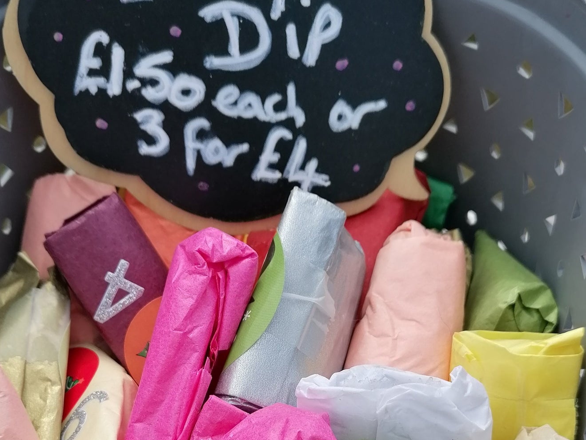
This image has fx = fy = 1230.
The depth of the silver foil wrapped parcel at pixel 297,307 is 20.2 inches.
Taking depth into account, the silver foil wrapped parcel at pixel 297,307 and the surface at 402,286 are 2.2 inches apart.
The segment joining the surface at 518,79 and the surface at 276,344 has a length of 6.6 inches.
The distance between the camera and the surface at 518,79 comes out to 21.7 inches.
